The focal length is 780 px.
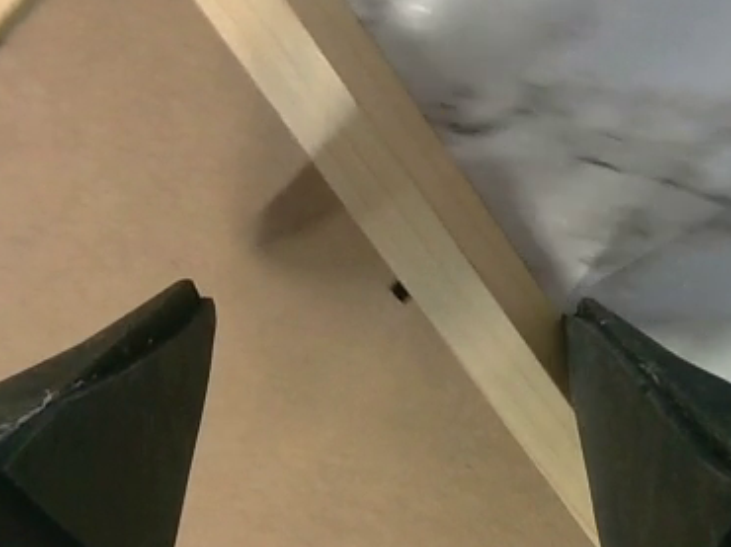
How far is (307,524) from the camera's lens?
19.4 cm

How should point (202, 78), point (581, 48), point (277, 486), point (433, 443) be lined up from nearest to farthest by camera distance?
point (581, 48), point (202, 78), point (433, 443), point (277, 486)

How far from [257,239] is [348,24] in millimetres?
48

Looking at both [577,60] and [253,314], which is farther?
[253,314]

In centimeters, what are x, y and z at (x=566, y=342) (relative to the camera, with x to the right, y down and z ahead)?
(3.8, 1.3, 14.7)

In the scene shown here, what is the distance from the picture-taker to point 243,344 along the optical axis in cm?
17.3

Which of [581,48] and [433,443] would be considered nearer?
[581,48]

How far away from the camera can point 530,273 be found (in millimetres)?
145

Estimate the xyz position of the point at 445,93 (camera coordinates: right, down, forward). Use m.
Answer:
(0.014, -0.032, 0.134)

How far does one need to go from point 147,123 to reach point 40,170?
0.034 m

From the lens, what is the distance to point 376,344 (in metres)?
0.158

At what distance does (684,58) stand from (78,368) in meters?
0.099

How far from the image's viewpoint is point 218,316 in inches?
6.78

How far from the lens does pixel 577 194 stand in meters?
0.134

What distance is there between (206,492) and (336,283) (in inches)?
3.13

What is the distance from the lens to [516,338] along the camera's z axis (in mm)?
138

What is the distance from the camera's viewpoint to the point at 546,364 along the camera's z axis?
0.140 meters

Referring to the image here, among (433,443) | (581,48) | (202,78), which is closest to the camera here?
(581,48)

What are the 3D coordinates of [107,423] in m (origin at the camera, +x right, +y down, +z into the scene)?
(-0.035, 0.020, 0.110)

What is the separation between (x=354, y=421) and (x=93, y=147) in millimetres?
80

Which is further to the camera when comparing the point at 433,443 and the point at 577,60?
the point at 433,443

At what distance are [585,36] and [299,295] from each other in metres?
0.076

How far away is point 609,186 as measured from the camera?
131 millimetres
